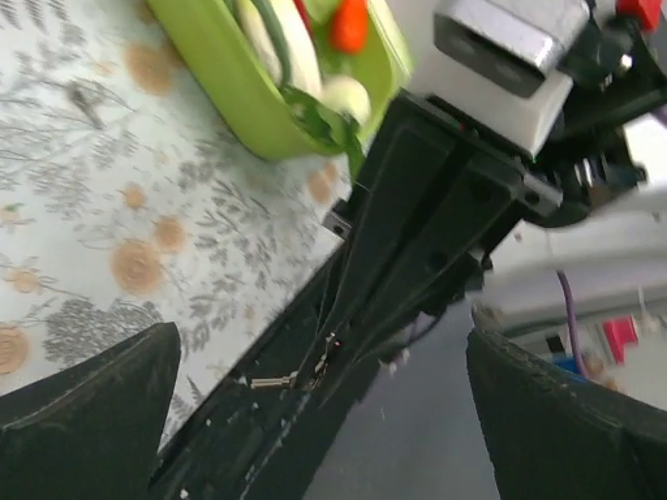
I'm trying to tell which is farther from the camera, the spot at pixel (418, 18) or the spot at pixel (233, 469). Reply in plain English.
Comparing the spot at pixel (418, 18) with the spot at pixel (233, 469), the object at greater depth is the spot at pixel (418, 18).
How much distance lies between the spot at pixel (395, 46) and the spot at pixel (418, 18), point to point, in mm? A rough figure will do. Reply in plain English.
The distance separating the spot at pixel (395, 46) and the spot at pixel (418, 18) is roughly 69 mm.
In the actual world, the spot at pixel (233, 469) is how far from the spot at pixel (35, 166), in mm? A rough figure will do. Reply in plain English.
The estimated distance from the spot at pixel (35, 166) to the spot at pixel (233, 469) is 257 mm.
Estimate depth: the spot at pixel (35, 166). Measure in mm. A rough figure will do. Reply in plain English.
Measured from the camera, the spot at pixel (35, 166) is 324 mm away.
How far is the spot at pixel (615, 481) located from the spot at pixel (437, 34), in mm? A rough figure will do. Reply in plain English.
From the spot at pixel (615, 481) to the spot at pixel (437, 34) it is 150 mm.
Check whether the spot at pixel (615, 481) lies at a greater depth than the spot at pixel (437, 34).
no
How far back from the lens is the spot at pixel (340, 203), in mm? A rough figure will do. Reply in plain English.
The range from the camera to the spot at pixel (340, 203) is 271 mm.
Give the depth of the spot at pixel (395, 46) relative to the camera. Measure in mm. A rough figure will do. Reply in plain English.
The depth at the spot at pixel (395, 46) is 675 mm.
